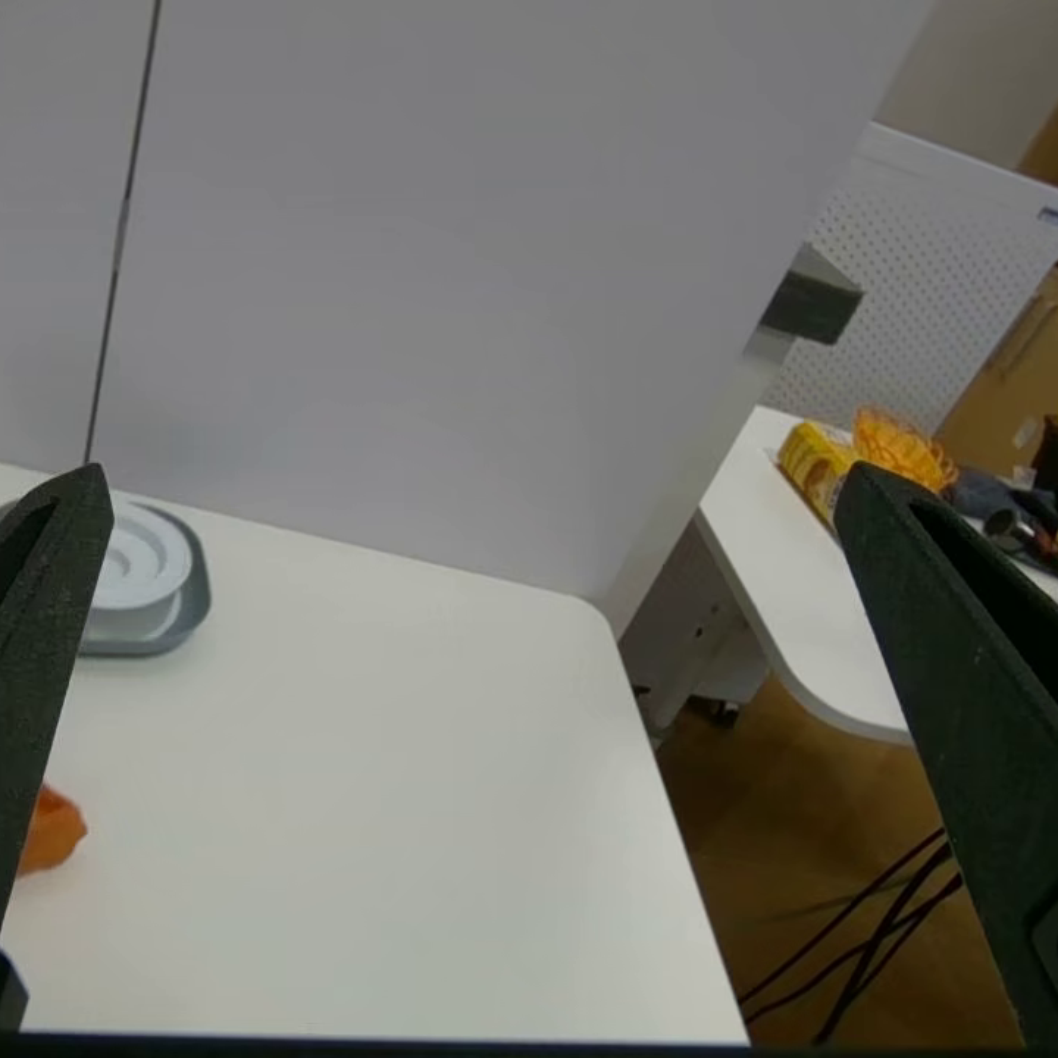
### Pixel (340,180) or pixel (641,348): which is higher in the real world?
Pixel (340,180)

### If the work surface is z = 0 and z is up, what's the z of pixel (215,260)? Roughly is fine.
182 mm

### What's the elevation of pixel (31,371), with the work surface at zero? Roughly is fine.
74 mm

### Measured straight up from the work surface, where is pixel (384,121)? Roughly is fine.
290 mm

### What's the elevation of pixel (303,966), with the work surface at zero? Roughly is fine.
0 mm

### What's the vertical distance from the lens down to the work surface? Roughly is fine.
400 mm

